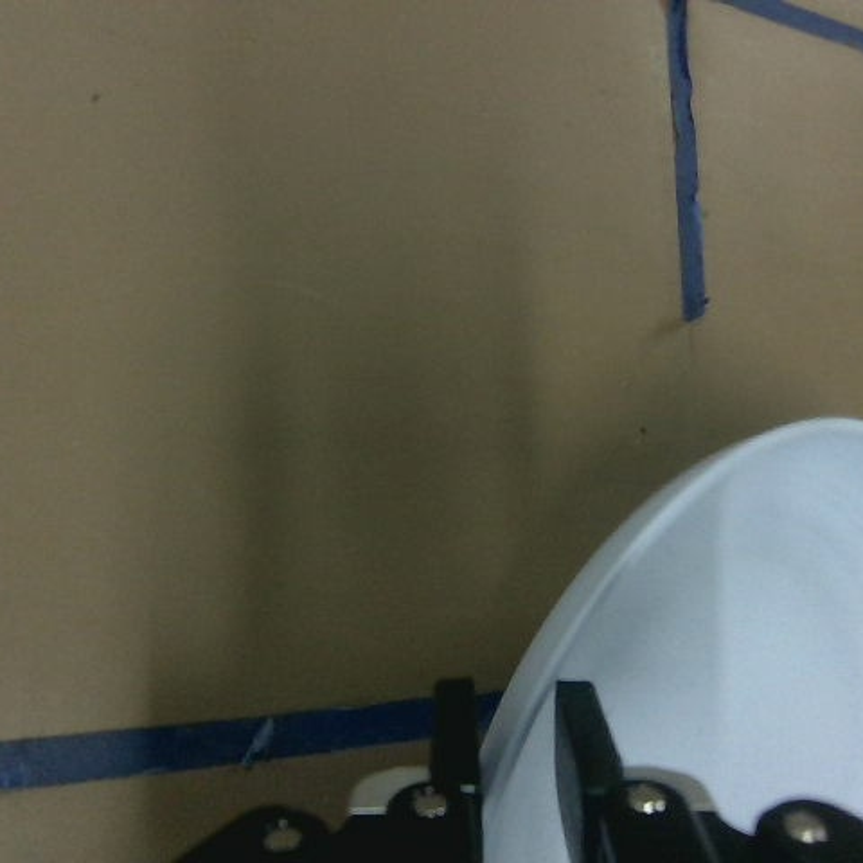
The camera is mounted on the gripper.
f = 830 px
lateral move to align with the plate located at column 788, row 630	3.4 inches to the right.
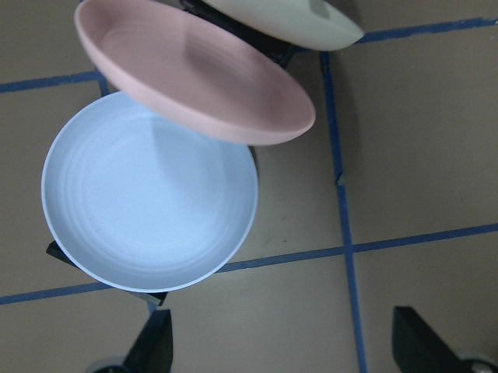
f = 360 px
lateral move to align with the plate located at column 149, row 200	4.9 inches to the left.
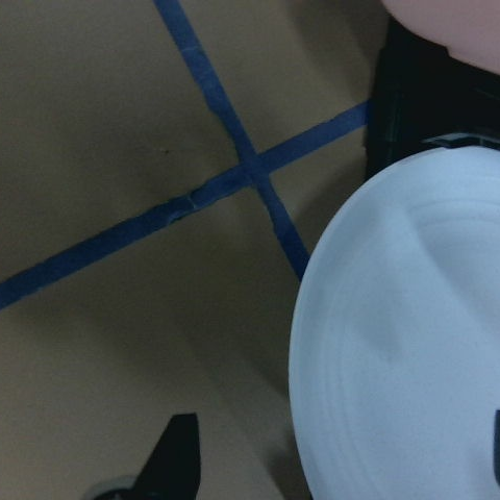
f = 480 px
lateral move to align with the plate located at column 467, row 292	2.4 inches to the right.
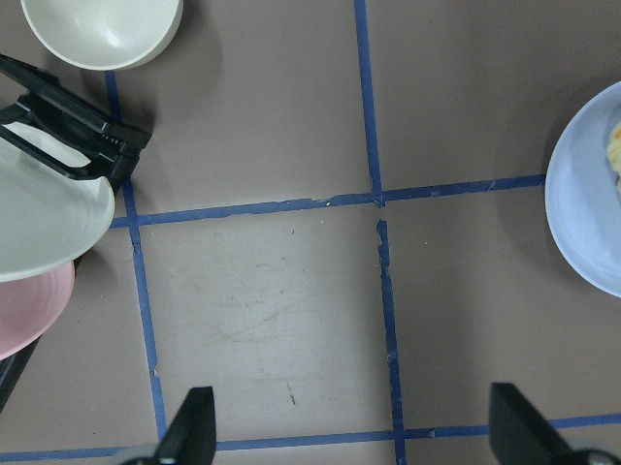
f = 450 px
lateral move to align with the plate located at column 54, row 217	9.2 inches to the left.
